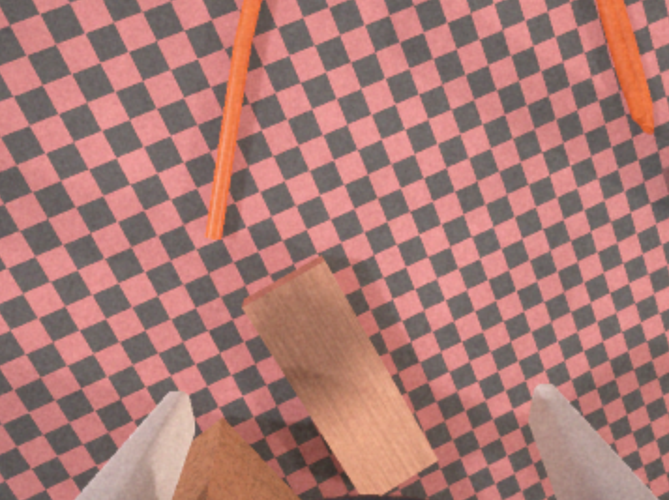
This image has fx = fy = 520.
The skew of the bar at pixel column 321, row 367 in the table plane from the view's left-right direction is 61°.
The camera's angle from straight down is 11°.
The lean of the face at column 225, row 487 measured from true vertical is 0°.
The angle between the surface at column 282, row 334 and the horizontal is 0°.
